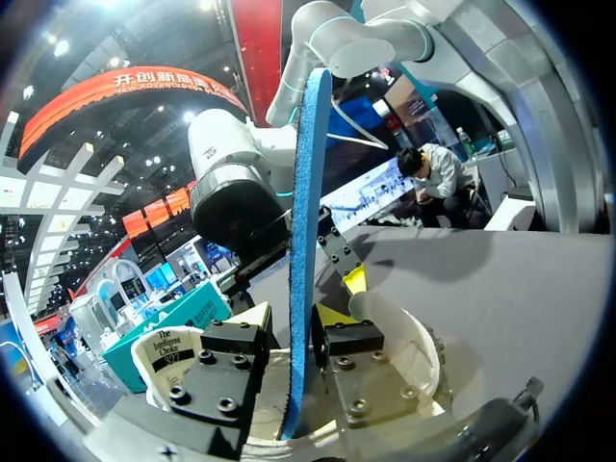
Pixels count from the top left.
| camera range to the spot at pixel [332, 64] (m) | 0.273 |
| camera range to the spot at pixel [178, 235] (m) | 5.904 |
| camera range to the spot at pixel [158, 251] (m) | 5.443 |
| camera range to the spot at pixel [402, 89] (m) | 3.532 |
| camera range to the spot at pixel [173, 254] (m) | 5.624 |
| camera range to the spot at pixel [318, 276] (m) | 0.566 |
